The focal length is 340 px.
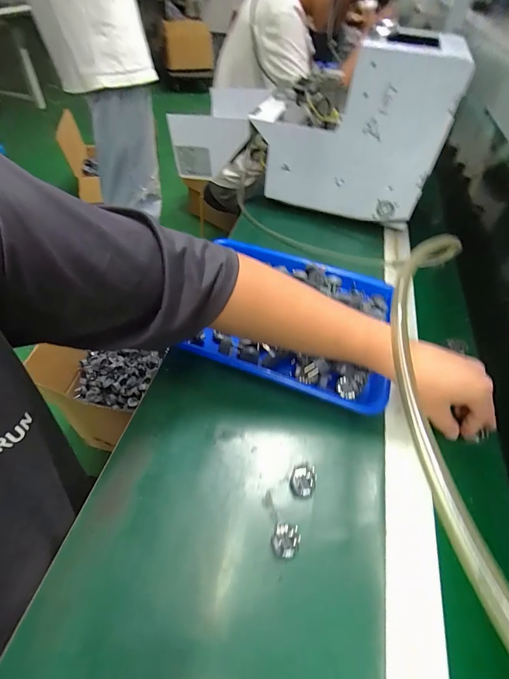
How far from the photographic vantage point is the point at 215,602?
307 mm

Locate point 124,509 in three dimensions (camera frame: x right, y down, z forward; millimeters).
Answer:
(-130, 170, 337)

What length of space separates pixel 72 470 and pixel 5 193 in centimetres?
25.0

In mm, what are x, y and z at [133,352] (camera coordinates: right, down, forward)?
(-352, 38, 985)

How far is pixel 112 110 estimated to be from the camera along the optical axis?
3.849 feet

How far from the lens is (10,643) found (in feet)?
0.87

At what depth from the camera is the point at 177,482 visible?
0.36 m

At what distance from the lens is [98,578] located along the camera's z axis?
0.999 ft

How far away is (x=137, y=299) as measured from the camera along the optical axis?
0.27 meters

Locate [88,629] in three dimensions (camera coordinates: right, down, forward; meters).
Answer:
(-0.140, 0.245, 0.285)

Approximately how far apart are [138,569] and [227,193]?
1.27 metres

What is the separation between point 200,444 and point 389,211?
1.858 ft

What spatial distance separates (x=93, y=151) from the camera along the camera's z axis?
7.865 ft

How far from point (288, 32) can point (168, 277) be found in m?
1.27

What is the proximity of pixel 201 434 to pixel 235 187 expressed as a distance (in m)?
1.10

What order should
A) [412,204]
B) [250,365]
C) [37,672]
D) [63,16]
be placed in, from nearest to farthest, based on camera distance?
[37,672]
[250,365]
[412,204]
[63,16]

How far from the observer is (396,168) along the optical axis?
2.017 feet

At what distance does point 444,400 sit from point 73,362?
987 millimetres

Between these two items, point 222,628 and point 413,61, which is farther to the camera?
point 413,61

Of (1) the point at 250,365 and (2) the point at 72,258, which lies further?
(1) the point at 250,365

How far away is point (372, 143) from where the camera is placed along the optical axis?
60.7 centimetres

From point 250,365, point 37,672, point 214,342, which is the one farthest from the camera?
point 214,342

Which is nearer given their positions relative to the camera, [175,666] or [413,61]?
[175,666]
